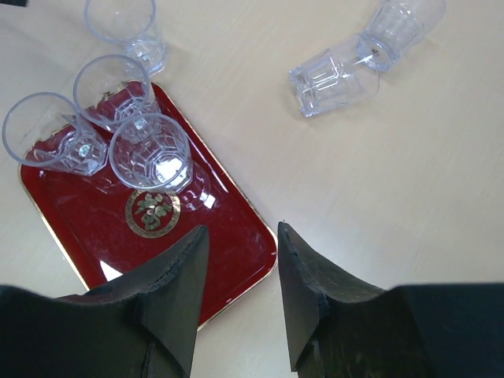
Prompt: What is the depth gap between the gripper fingertips and the tray located at (x=79, y=206), along the approach direction only?
A. 4 inches
B. 3 inches
Response: A.

Prompt: left or right for the tray located at (x=79, y=206)
A. left
B. right
Response: A.

